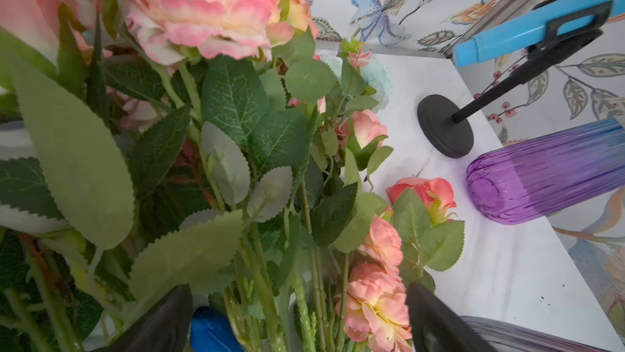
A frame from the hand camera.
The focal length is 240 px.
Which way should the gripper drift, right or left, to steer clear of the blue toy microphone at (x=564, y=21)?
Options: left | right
left
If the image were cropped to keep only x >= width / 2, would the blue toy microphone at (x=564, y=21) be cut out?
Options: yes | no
no
